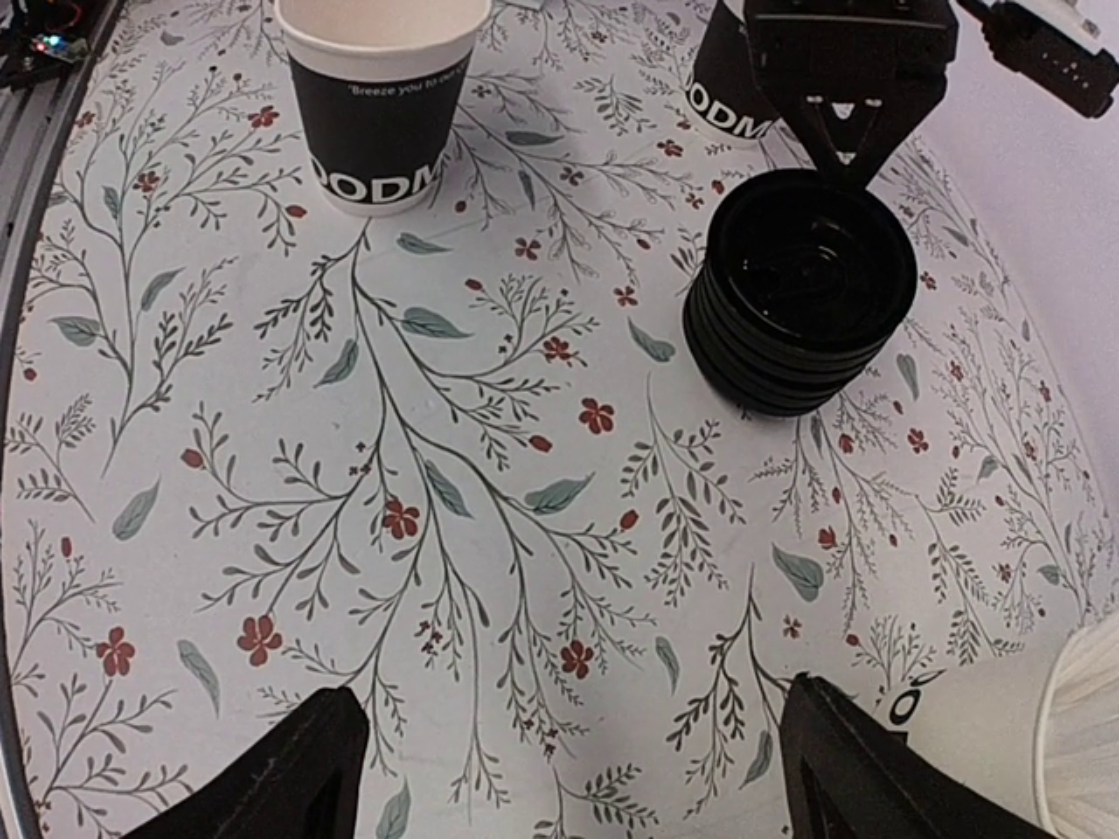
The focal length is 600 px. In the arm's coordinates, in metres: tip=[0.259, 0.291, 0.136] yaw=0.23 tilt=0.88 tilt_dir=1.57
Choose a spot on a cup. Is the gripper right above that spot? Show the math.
Cup: at (378, 65)
Going straight down, the gripper lands at: (483, 687)
Gap right in the image: about -0.058 m
Gap up in the image: about 0.199 m
Image right, in the arm's axes = (cos(yaw), sin(yaw)) = (cos(0.23), sin(0.23)) = (0.974, 0.228)
Image up, in the arm's axes = (-sin(yaw), cos(yaw)) = (-0.228, 0.974)
Move = gap right * image right + gap up * image up = -0.058 * (0.974, 0.228) + 0.199 * (-0.228, 0.974) = (-0.102, 0.181) m
Goal = tip + move = (0.259, 0.291) + (-0.102, 0.181) = (0.157, 0.472) m
Distance to move = sqrt((-0.102)^2 + 0.181^2) = 0.208 m
Lined up (within 0.02 m)? 0.208 >= 0.02, so no
